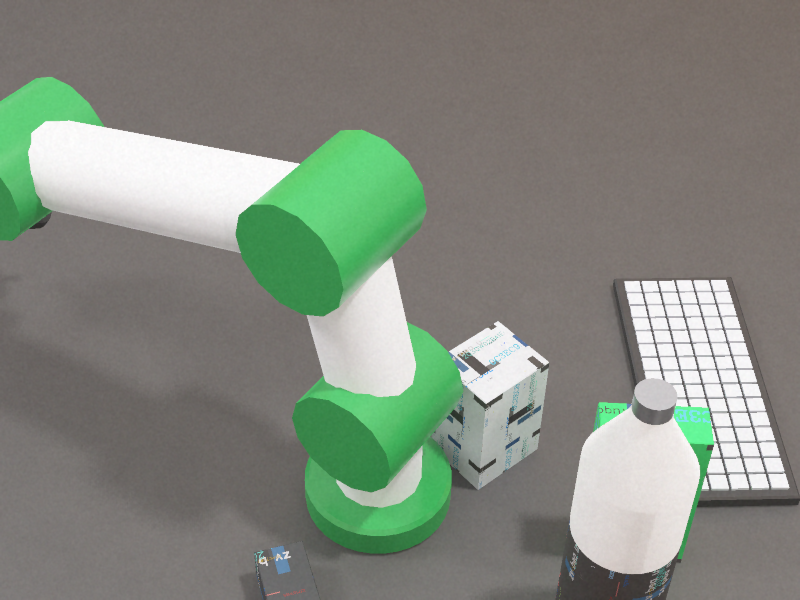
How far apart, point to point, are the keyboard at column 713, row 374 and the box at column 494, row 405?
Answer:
11.2 in.
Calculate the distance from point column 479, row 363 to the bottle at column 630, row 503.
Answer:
11.0 in.
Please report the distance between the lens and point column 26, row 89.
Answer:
45.8 in.
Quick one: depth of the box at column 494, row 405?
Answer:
46.1 in.
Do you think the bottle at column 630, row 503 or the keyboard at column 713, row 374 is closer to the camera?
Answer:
The bottle.
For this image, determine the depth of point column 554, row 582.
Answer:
46.2 in.
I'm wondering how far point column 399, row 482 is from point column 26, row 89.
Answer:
18.9 in.
